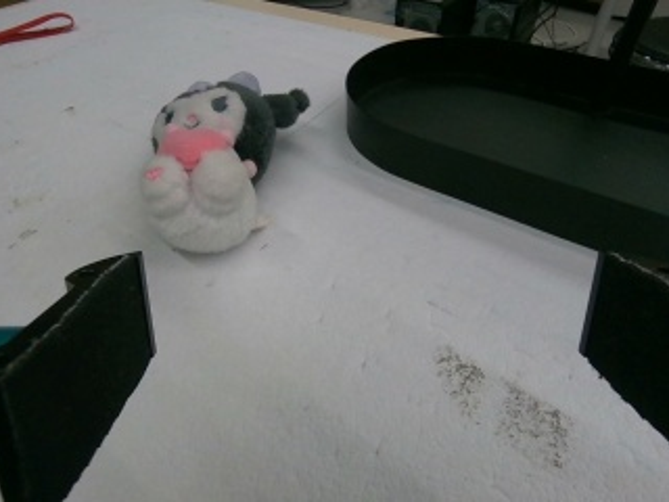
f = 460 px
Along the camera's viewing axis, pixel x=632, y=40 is 28.4cm out.
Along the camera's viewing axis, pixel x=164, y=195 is 18.8cm out.
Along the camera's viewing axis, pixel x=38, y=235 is 23.2cm out.
